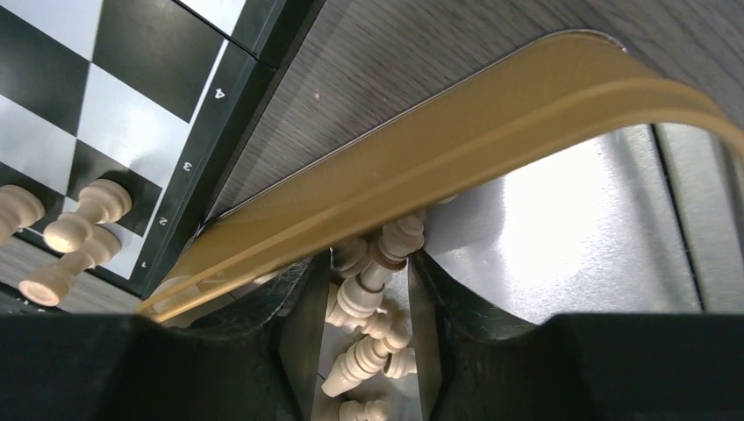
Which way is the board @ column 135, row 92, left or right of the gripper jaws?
From the hand's current position, the board @ column 135, row 92 is to the left.

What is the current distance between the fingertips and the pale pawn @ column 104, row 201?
The distance from the fingertips to the pale pawn @ column 104, row 201 is 0.10 meters.

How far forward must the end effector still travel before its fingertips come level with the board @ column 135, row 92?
The forward distance from the fingertips along the gripper's pointing direction to the board @ column 135, row 92 is 0.02 meters.

